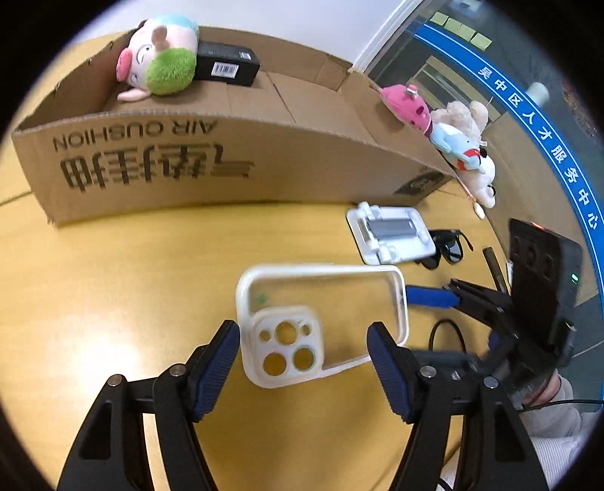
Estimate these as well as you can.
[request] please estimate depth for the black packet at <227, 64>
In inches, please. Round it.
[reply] 9 inches
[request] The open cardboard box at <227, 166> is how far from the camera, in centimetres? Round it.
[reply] 13 centimetres
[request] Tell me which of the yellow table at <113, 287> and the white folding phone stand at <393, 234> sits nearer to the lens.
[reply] the yellow table
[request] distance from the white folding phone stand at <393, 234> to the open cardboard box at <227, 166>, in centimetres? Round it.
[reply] 17 centimetres
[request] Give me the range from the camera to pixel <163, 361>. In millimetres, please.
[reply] 107 millimetres
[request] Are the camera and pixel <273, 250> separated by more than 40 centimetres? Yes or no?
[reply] no
